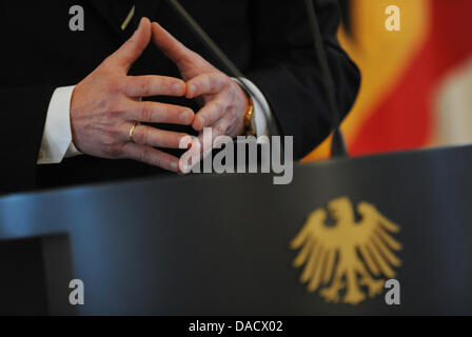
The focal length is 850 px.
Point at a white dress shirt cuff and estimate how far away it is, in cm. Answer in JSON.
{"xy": [58, 129], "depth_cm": 92.8}
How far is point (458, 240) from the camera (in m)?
0.650
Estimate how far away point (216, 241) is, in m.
0.608
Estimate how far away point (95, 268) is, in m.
0.608
